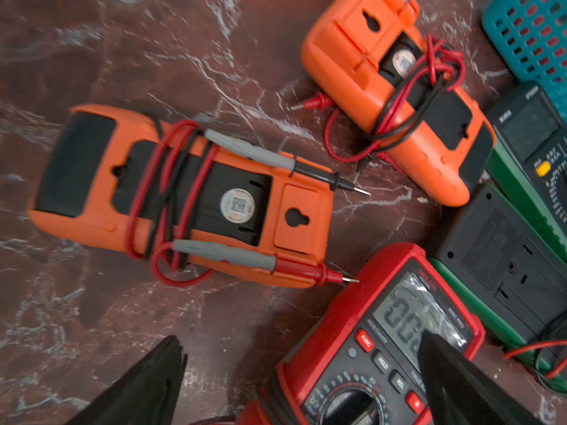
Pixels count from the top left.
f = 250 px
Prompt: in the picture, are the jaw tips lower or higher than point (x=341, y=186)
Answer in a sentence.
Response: In the picture, the jaw tips appear lower than point (x=341, y=186).

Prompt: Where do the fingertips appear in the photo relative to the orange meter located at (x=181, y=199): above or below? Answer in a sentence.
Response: In the photo, the fingertips are below the orange meter located at (x=181, y=199).

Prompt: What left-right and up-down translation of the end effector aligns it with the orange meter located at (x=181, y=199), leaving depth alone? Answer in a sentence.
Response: The sideways and vertical offset from the gripper's axis to the orange meter located at (x=181, y=199) is 69mm left and 26mm up.

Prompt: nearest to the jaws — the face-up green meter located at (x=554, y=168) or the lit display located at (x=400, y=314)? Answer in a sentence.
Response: When the face-up green meter located at (x=554, y=168) and the lit display located at (x=400, y=314) are compared by distance to the fingertips, the closer is the lit display.

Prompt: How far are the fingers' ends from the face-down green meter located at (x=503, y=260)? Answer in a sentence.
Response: Distance from the claw tips to the face-down green meter located at (x=503, y=260) is estimated at 193mm.

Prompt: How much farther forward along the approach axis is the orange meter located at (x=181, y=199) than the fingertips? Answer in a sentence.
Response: The axial distance from the jaws to the orange meter located at (x=181, y=199) is 67mm.

